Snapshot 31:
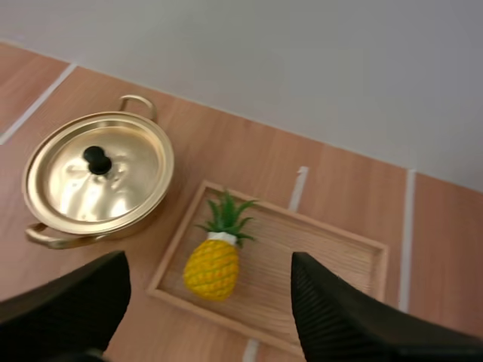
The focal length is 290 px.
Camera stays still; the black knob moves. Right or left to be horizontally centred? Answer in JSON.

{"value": "right"}

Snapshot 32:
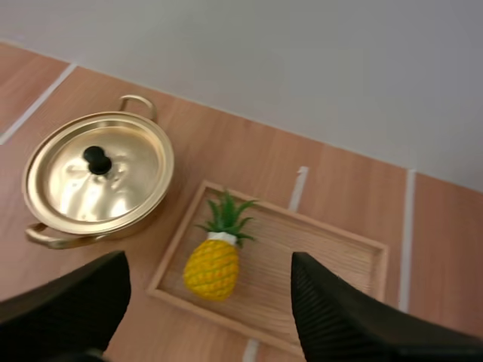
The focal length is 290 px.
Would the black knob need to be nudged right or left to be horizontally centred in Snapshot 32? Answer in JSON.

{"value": "right"}

